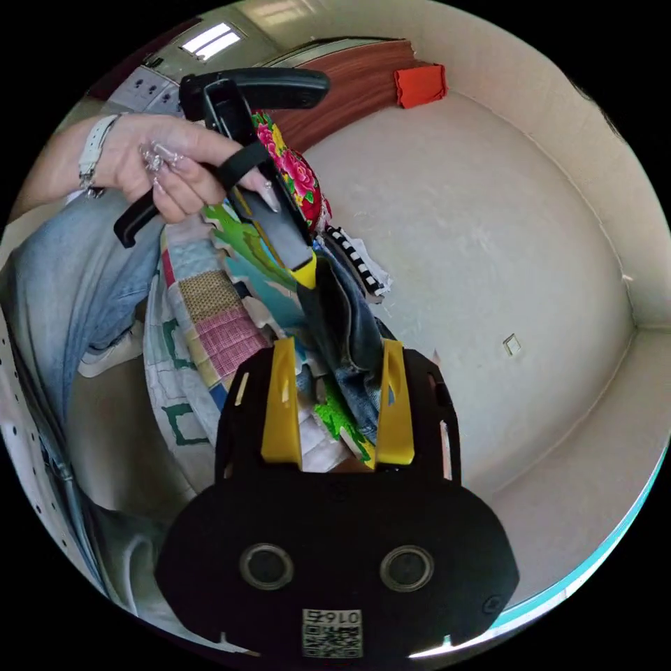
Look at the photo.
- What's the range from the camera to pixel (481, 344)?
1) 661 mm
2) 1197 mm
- 2
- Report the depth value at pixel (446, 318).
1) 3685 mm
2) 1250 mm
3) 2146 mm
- 2
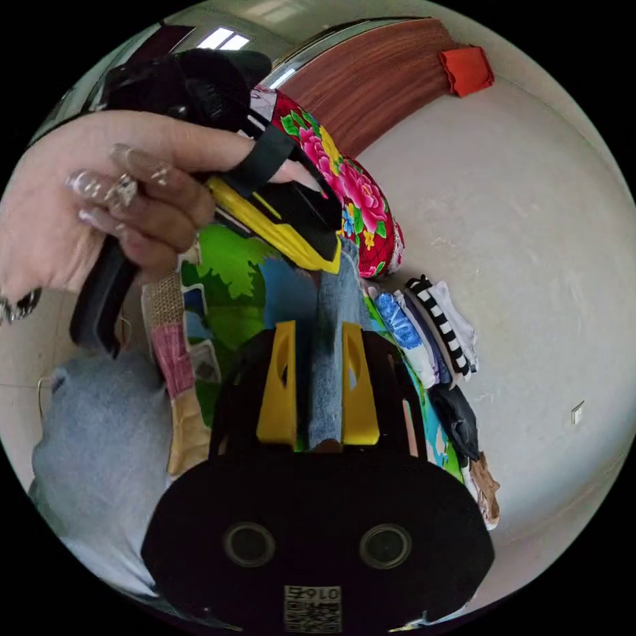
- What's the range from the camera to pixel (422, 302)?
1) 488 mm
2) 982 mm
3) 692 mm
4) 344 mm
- 3
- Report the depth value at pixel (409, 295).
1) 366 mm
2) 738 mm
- 2
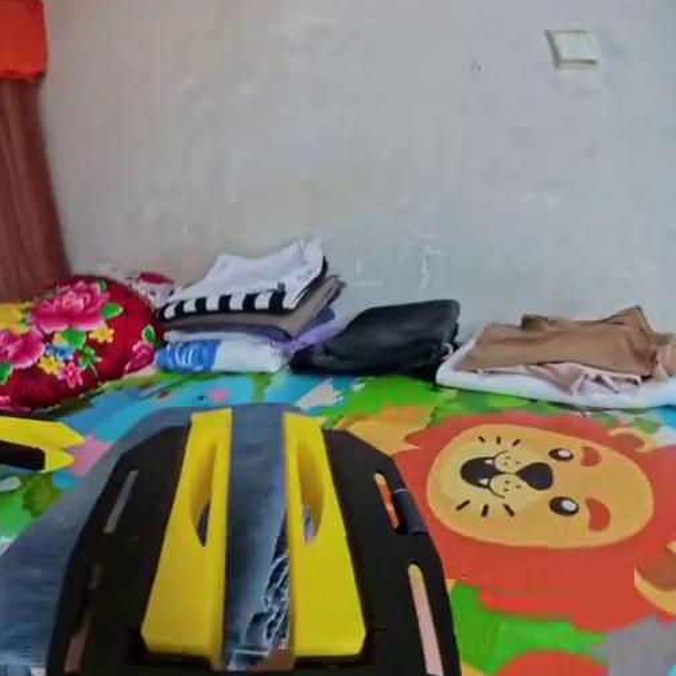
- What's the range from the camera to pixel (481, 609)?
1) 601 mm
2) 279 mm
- 2
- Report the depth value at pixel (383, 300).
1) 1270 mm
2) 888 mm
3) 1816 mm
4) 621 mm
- 1
